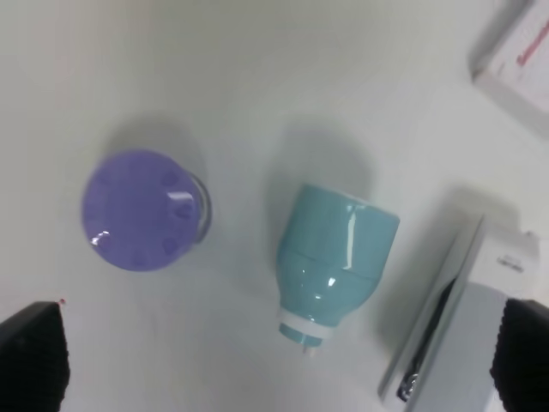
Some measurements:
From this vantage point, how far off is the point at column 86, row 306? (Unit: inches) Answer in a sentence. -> Relative to the camera, the point at column 86, row 306 sits at a depth of 14.0 inches.
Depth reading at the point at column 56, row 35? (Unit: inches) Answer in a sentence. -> The camera sees the point at column 56, row 35 at a depth of 14.0 inches.
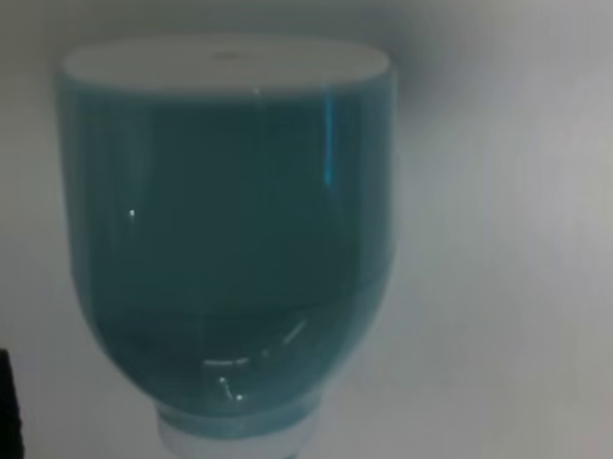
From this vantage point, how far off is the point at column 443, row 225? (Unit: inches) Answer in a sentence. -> Relative to the camera, the point at column 443, row 225 sits at a depth of 8.2 inches.
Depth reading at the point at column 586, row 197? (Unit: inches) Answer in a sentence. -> The camera sees the point at column 586, row 197 at a depth of 8.0 inches.
